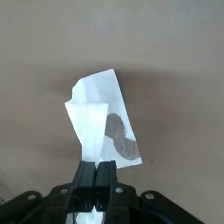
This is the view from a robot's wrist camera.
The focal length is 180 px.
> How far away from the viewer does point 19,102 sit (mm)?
224 millimetres
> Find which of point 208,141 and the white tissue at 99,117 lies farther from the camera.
Point 208,141
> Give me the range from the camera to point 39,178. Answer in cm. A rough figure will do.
26 centimetres
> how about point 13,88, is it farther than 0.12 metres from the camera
Yes
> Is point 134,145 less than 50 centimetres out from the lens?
Yes
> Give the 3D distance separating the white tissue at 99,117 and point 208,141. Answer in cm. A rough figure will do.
14 centimetres
